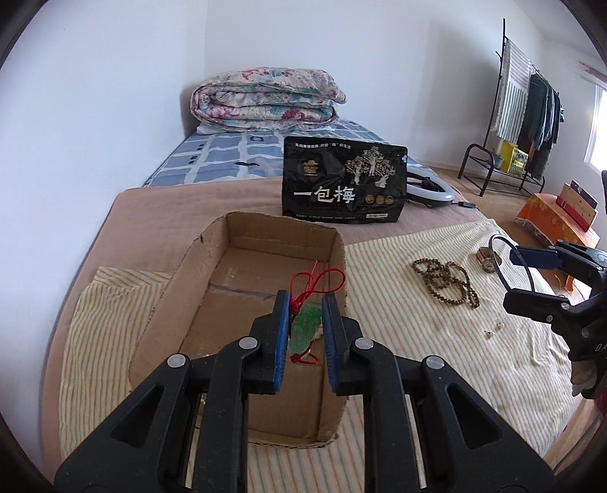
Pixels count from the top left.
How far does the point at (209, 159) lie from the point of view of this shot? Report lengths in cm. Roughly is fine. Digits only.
70
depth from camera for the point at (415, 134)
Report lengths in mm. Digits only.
1679
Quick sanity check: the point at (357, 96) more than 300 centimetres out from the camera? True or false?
false
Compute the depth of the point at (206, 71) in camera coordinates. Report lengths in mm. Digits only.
1116
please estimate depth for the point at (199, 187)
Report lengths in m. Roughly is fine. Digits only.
0.49
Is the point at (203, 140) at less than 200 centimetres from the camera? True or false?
true
